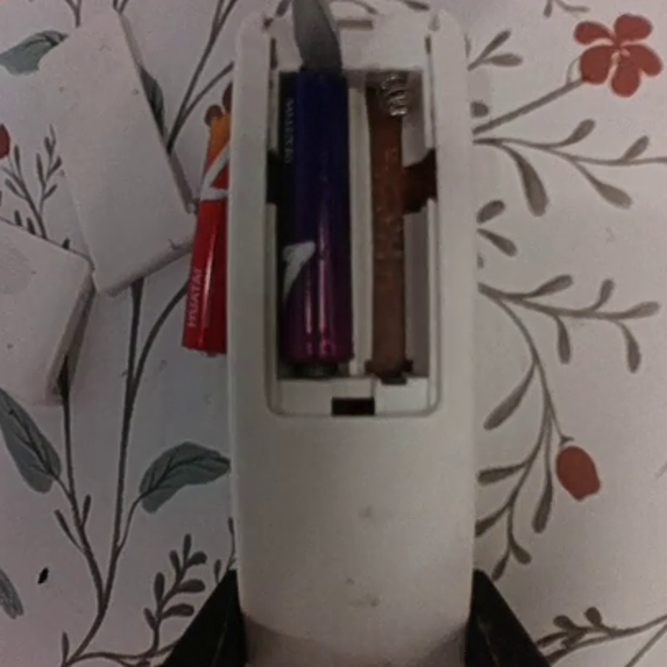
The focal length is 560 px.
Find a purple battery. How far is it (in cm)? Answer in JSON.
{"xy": [316, 163], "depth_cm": 7.6}
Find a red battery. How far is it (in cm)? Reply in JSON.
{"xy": [206, 296], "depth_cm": 9.6}
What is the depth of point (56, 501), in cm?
11.2
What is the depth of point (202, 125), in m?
0.105
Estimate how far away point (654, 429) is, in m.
0.089
